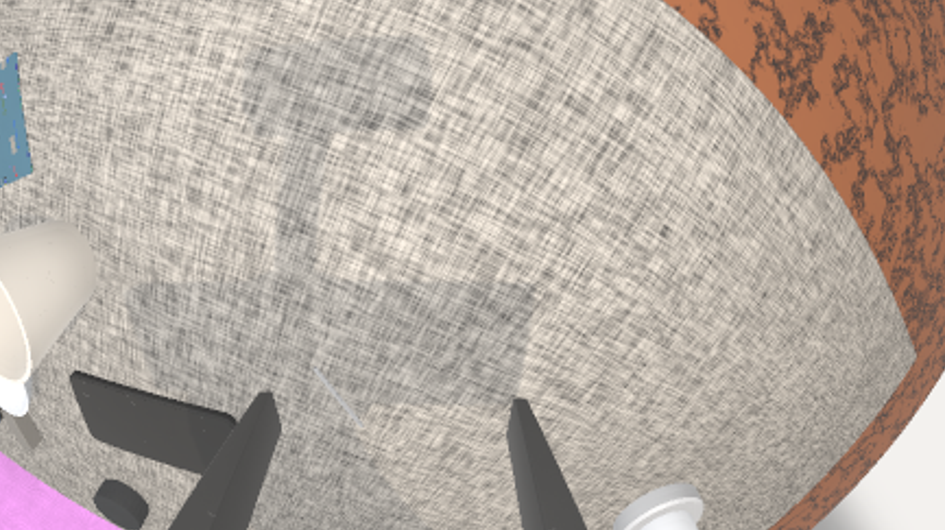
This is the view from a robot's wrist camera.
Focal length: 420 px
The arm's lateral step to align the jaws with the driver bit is 4 cm left.
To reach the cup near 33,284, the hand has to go left.
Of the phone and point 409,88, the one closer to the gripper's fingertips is point 409,88.
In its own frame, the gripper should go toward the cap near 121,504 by 28 cm left and 22 cm down.
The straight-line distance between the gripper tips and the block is 43 cm.
